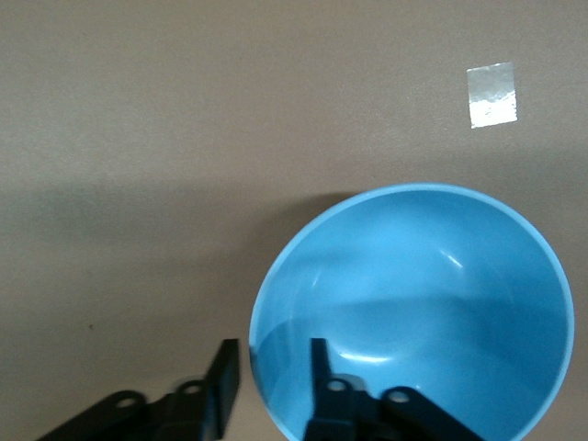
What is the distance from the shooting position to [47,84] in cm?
17.7

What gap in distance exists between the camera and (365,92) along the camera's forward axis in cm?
18.0

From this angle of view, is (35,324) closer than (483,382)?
No

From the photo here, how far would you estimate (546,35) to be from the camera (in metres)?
0.18

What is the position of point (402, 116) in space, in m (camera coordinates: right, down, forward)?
(0.054, -0.056, 0.182)

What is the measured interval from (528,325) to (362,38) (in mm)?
156

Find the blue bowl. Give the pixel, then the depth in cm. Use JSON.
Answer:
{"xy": [413, 313], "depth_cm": 18.6}

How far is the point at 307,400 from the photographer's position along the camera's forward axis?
0.17 metres

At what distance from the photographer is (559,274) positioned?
0.14 m

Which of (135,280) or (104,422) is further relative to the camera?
(135,280)

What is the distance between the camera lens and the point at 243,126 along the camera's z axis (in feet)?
0.60

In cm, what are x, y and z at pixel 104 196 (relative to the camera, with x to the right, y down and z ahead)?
(-10.2, -1.5, 18.7)

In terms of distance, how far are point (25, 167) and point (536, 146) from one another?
26.8 centimetres

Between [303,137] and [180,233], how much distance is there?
0.08 metres

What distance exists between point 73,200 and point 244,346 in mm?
122

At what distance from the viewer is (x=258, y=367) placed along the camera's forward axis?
145 millimetres

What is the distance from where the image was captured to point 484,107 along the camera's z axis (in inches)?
7.16
